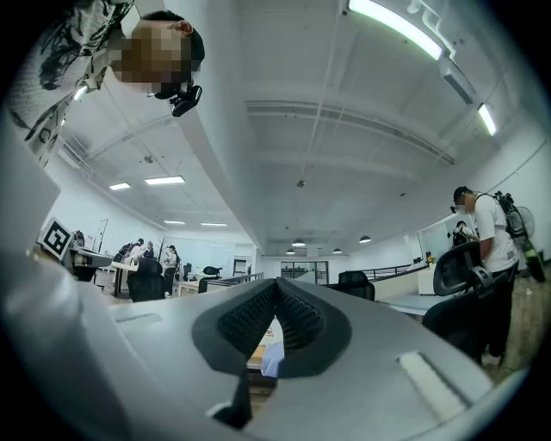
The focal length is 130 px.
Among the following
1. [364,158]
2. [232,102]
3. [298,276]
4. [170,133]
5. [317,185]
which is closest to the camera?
[232,102]

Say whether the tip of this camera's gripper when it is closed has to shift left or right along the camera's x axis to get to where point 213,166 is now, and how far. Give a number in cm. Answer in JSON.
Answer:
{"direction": "left", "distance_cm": 66.9}

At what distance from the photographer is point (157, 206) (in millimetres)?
4766

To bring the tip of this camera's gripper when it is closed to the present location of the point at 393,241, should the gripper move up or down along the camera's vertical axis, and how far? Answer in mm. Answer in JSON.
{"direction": "down", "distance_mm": 1133}

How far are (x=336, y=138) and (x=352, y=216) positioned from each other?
3931 millimetres

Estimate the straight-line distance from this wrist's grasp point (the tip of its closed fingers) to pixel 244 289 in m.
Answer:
0.028

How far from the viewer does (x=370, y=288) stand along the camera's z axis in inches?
44.10

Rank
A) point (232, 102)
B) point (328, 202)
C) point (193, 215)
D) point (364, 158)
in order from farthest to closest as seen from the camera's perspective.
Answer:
1. point (193, 215)
2. point (328, 202)
3. point (364, 158)
4. point (232, 102)

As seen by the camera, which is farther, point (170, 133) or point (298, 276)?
point (298, 276)

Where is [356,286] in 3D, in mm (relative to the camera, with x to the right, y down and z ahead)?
(865, 764, 1161)

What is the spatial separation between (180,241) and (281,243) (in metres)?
5.333

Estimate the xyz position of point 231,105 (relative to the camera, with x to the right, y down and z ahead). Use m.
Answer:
(-0.535, -1.308, 1.237)

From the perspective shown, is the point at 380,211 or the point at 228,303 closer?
the point at 228,303

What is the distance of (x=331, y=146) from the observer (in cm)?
254.2

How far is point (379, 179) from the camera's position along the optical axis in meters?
3.205

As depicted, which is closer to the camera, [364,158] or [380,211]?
[364,158]

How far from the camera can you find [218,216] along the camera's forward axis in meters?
5.693

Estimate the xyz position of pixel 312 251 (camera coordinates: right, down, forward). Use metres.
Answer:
(2.054, 2.051, 7.123)

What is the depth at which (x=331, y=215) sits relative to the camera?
16.988 ft

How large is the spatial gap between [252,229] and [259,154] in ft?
6.140

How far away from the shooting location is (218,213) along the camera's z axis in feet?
18.151

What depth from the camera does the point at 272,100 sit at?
5.154 ft

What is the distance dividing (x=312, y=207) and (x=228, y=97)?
4.155m

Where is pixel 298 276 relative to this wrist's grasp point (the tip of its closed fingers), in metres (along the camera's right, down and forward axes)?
(1.238, 3.318, 6.643)

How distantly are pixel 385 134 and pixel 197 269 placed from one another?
7.728 metres

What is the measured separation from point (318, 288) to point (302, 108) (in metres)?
2.388

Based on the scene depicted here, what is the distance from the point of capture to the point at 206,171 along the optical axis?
1.338 m
